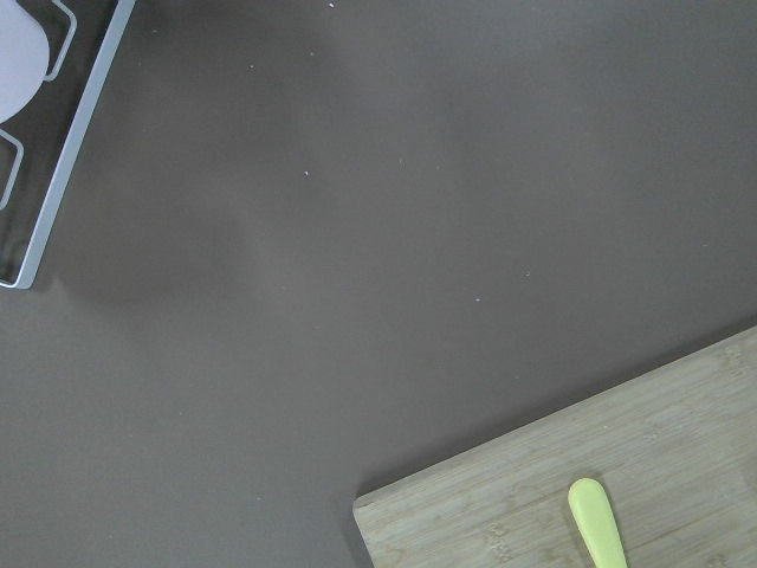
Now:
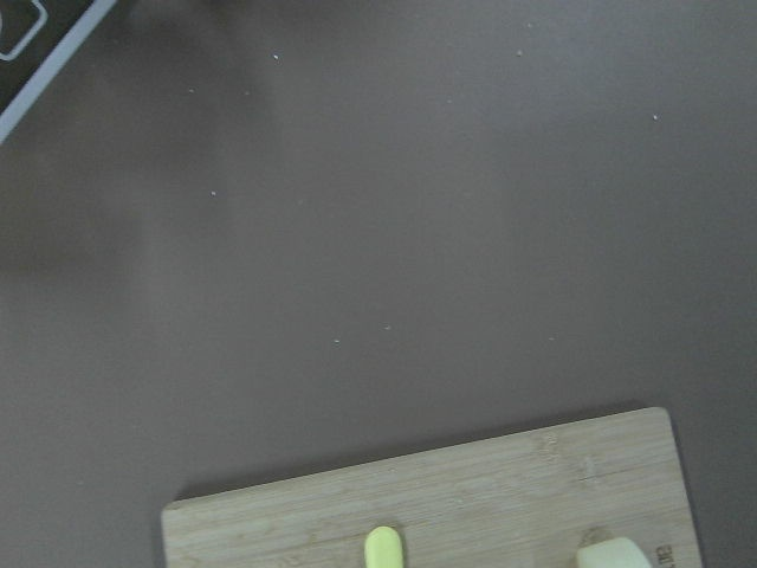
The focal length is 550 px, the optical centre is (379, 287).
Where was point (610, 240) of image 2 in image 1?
[750, 118]
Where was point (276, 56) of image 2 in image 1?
[331, 4]
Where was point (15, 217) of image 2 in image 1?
[111, 248]
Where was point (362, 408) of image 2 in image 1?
[523, 363]
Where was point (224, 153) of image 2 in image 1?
[307, 125]
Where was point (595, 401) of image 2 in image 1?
out of view
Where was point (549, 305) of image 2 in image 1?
[698, 207]
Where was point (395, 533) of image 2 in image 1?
[595, 482]
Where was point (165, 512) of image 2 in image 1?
[356, 511]
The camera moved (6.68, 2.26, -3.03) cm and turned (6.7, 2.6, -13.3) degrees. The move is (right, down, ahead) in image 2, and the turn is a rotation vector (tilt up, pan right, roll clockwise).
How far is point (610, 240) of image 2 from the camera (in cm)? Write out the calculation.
Same point in image 1: (750, 118)
Lens distortion: small
Corrected for the turn = (750, 118) rotated by (-6.7, -2.6, 13.3) degrees = (728, 271)
Parallax in x = 728 - 610 = 118 px
Pixels from centre = 728 - 379 = 349 px
Depth = (focal length * move right - pixels from centre * move ahead) / parallax = (550 * 6.68 - 349 * (-3.03)) / 118 = (3674 - (-1057.47)) / 118 = 4731.47 / 118 = 40.1 cm
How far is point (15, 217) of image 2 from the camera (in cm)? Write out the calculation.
Same point in image 1: (111, 248)
Lens distortion: small
Corrected for the turn = (111, 248) rotated by (-6.7, -2.6, 13.3) degrees = (91, 247)
Parallax in x = 91 - 15 = 76 px
Pixels from centre = 91 - 379 = -288 px
Depth = (focal length * move right - pixels from centre * move ahead) / parallax = (550 * 6.68 - (-288) * (-3.03)) / 76 = (3674 - 872.64) / 76 = 2801.36 / 76 = 36.9 cm
